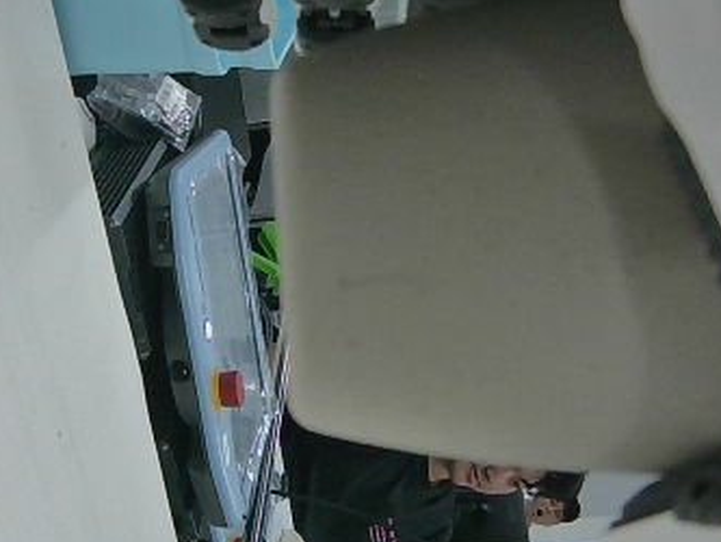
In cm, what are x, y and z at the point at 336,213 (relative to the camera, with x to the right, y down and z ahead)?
(-0.3, -0.7, 11.7)

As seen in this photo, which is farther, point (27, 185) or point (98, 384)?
point (98, 384)

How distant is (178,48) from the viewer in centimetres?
55.8

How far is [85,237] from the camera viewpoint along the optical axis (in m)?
0.58

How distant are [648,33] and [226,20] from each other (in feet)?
0.32

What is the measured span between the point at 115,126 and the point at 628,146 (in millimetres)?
764

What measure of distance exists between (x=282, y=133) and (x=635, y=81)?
0.139ft

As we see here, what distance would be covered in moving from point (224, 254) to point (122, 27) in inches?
12.92

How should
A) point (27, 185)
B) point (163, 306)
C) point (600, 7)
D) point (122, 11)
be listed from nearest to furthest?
point (600, 7) → point (27, 185) → point (122, 11) → point (163, 306)

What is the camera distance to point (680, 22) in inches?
3.19

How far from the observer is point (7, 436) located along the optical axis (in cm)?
46.7

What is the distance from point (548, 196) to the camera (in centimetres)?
10.8

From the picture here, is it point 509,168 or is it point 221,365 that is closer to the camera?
point 509,168

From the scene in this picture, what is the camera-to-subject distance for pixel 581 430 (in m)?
0.11

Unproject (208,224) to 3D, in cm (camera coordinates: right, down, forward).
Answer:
(-12.5, -3.8, 81.9)

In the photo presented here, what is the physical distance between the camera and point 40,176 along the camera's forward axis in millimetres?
517

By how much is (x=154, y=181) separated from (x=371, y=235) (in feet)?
2.15

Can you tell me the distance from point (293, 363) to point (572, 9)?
5.3cm

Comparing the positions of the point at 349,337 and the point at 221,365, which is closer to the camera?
the point at 349,337

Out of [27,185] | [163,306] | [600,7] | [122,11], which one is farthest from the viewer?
[163,306]

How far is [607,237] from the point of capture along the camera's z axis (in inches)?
4.16

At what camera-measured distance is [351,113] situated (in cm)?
11.8

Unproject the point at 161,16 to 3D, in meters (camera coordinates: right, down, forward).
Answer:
(-0.111, -0.142, 0.552)
